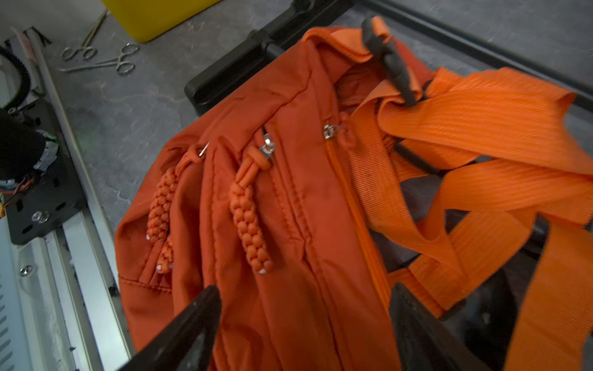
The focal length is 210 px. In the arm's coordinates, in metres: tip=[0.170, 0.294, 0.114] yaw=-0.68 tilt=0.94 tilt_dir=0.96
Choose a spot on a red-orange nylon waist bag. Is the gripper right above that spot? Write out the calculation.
Red-orange nylon waist bag: at (252, 214)
Going straight down, the gripper lands at: (308, 297)
Offset right in the image ≈ -0.031 m
Offset up in the image ≈ 0.042 m
Image right, in the arm's axes = (cos(yaw), sin(yaw)) = (cos(-0.68), sin(-0.68)) = (0.778, -0.629)
Image up, in the arm's axes = (-sin(yaw), cos(yaw)) = (0.629, 0.778)
Move = offset right × image right + offset up × image up = -0.031 × (0.778, -0.629) + 0.042 × (0.629, 0.778) = (0.002, 0.052) m
Target = tip + move = (0.170, 0.294) + (0.002, 0.052) = (0.172, 0.346) m
Length of the move = √(0.002² + 0.052²) = 0.052 m
Lined up (within 0.02 m)? 0.052 ≥ 0.02, so no
